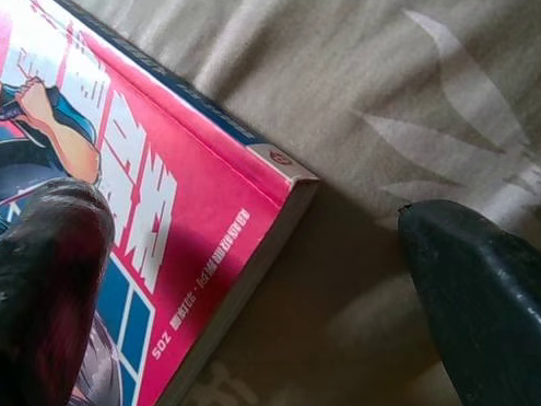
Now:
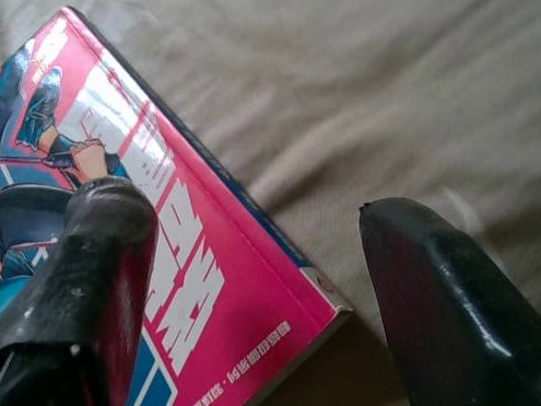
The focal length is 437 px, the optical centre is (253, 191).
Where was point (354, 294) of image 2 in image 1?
[324, 163]
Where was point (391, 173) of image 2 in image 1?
[339, 11]
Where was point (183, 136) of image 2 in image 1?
[112, 44]
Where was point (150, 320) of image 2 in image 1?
[117, 243]
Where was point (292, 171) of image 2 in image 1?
[232, 46]
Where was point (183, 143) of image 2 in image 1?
[112, 52]
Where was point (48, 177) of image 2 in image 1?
[3, 131]
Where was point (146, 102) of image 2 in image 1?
[71, 20]
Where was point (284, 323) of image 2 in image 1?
[242, 211]
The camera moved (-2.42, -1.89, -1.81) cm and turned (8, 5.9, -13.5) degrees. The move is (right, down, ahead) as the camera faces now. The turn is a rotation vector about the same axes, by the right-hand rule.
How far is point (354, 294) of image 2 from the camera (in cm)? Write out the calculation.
In image 1: (324, 163)
Lens distortion: small
Without the rotation = (324, 163) rotated by (-8, -5.9, 13.5) degrees = (276, 236)
Disparity in x = 276 - 354 = -78 px
Pixels from centre = 276 - 253 = 23 px
Depth = (focal length · move right - pixels from centre · move ahead) / disparity = (437 · (-2.42) - 23 · (-1.81)) / (-78) = (-1057.54 - (-41.63)) / (-78) = -1015.91 / (-78) = 13.0 cm
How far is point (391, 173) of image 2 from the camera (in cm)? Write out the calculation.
In image 1: (339, 11)
Lens distortion: small
Without the rotation = (339, 11) rotated by (-8, -5.9, 13.5) degrees = (321, 99)
Disparity in y = 99 - 173 = -74 px
Pixels from centre = 99 - 191 = -92 px
Depth = (focal length · move down - pixels from centre · move ahead) / disparity = (437 · (-1.89) - (-92) · (-1.81)) / (-74) = (-825.93 - 166.52) / (-74) = -992.45 / (-74) = 13.4 cm
